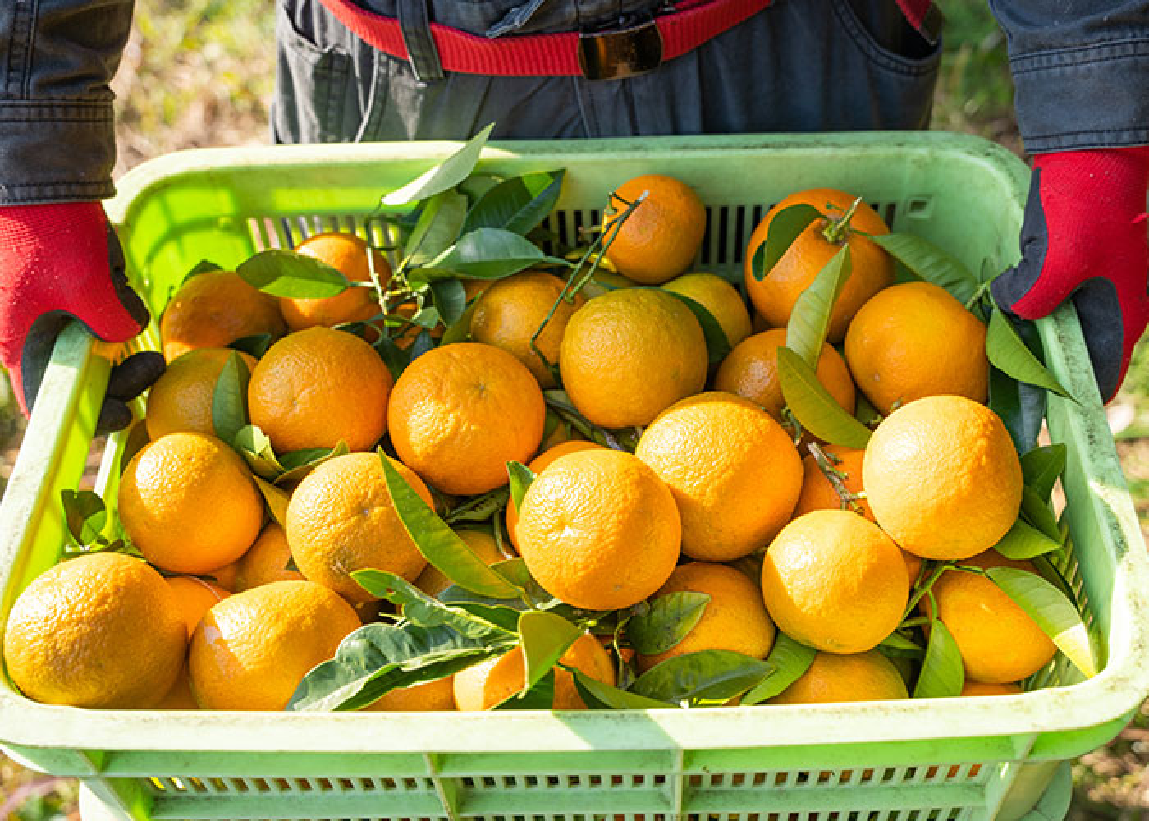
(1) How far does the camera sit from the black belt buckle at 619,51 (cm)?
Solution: 83.0
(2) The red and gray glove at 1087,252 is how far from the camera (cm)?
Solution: 73.4
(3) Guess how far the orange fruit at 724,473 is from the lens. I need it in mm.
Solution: 695
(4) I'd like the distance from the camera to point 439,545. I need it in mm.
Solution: 673
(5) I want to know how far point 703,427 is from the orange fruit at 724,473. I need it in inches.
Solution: 1.0
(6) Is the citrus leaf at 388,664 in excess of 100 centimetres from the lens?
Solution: no
